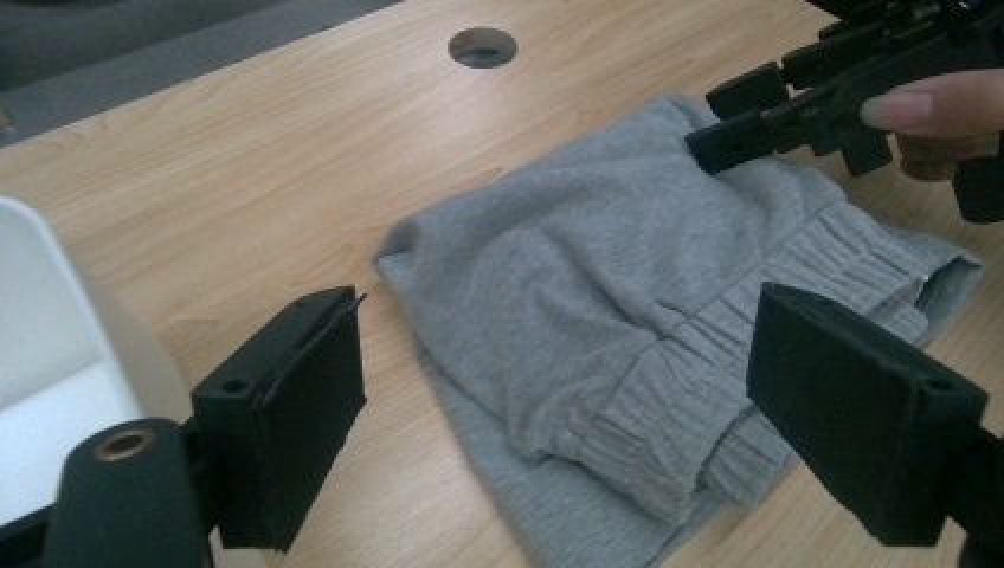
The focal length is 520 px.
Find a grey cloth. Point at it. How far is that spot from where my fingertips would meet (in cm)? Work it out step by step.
Where the fingertips would meet: pixel (547, 317), depth ≈ 11.4 cm
Grey cloth: pixel (576, 278), depth ≈ 22.3 cm
Ahead = object depth - fingertip depth = 22.3 - 11.4 = 10.9 cm
Right of the fingertips ≈ 2.2 cm
Down from the fingertips ≈ -1.0 cm
Distance = √(ahead² + right² + down²) = √(10.9² + 2.2² + (-1.0)²) = 11.2 cm
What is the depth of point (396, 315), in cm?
24.9
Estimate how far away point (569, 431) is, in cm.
19.7
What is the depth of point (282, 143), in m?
0.310
